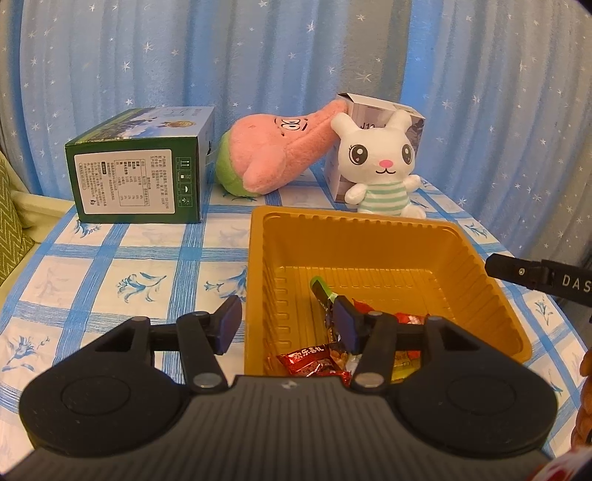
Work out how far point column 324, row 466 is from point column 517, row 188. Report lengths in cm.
103.0 centimetres.

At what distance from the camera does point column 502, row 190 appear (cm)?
64.2 centimetres.

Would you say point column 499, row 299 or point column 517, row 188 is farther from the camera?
Point column 517, row 188.

